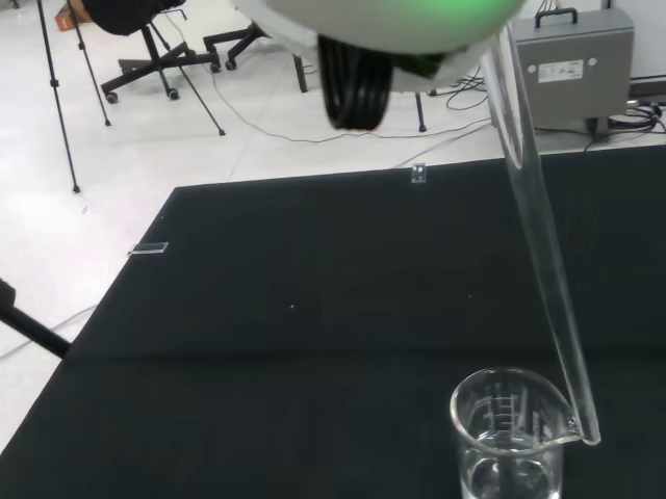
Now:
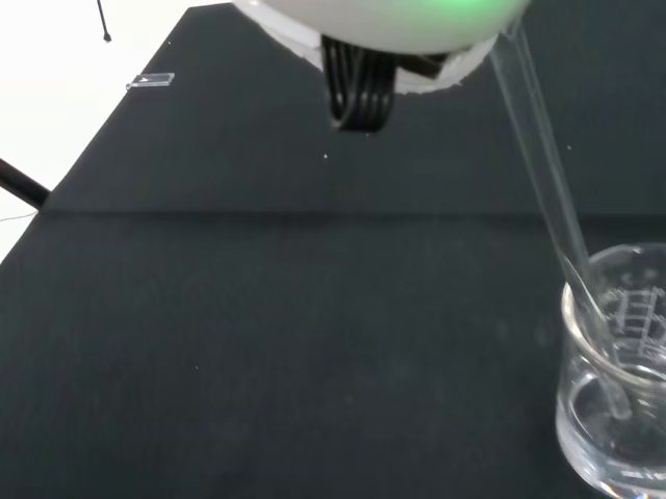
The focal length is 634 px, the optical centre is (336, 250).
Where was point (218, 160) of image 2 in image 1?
[207, 312]
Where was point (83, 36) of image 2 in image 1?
[54, 189]
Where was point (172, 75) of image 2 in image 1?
[166, 244]
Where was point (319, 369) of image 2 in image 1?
[295, 470]
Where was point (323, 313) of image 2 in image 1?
[295, 428]
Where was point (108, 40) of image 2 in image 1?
[77, 191]
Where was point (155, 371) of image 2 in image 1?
[169, 480]
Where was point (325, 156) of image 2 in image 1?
[291, 306]
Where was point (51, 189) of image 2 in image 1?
[71, 341]
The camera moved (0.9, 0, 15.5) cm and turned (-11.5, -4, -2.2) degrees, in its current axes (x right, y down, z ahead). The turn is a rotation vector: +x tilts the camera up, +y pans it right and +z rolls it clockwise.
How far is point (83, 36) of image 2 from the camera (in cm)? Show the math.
In image 1: (54, 189)
Lens distortion: small
Corrected for the turn = (54, 189) rotated by (11.5, 4, 2.2) degrees = (100, 50)
Shift in x = 100 − 83 = 17 px
Pixels from centre = 100 − 336 = -236 px
Depth = (focal length × move right − pixels from centre × move ahead) ÷ shift = (634 × 0.9 − (-236) × 15.5) ÷ 17 = (570.6 − (-3658)) ÷ 17 = 4228.6 ÷ 17 = 248.7 cm
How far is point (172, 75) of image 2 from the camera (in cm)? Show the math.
In image 1: (166, 244)
Lens distortion: small
Corrected for the turn = (166, 244) rotated by (11.5, 4, 2.2) degrees = (212, 110)
Shift in x = 212 − 172 = 40 px
Pixels from centre = 212 − 336 = -124 px
Depth = (focal length × move right − pixels from centre × move ahead) ÷ shift = (634 × 0.9 − (-124) × 15.5) ÷ 40 = (570.6 − (-1922)) ÷ 40 = 2492.6 ÷ 40 = 62.3 cm
